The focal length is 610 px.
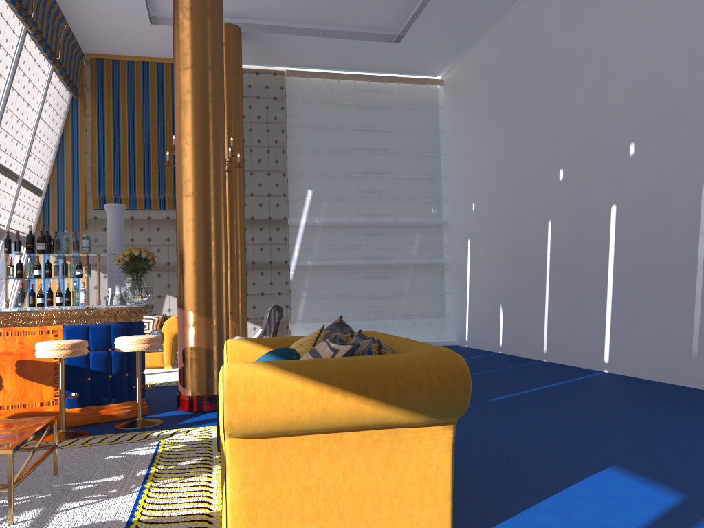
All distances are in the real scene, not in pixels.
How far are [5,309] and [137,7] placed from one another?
21.6 ft

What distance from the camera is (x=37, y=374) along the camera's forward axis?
17.4 ft

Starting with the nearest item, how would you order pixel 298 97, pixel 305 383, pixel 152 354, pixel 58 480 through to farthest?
pixel 305 383
pixel 58 480
pixel 152 354
pixel 298 97

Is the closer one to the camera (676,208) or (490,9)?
(676,208)

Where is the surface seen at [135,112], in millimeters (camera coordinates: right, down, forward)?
(-4431, -3044, 11742)

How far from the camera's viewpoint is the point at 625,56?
747 cm

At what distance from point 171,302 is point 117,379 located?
253 inches

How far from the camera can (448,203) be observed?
1314cm

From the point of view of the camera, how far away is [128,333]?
5740mm

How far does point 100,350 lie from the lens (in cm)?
556

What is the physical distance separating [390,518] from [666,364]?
5489 millimetres

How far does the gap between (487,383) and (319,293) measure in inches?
226

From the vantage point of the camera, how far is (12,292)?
21.1 ft

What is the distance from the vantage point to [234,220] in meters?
10.5

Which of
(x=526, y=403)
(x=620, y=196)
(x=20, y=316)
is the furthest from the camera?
(x=620, y=196)

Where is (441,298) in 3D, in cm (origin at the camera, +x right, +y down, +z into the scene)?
(163, 59, 1307)

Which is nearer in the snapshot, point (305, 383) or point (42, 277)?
point (305, 383)

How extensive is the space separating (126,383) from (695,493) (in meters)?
4.69

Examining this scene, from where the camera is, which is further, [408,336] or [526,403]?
[408,336]

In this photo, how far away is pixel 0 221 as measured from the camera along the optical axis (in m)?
9.59

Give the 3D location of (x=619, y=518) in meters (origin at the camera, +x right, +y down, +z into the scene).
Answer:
(1.19, 1.16, 2.86)

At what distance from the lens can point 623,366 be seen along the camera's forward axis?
25.0 ft

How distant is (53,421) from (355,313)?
901 cm
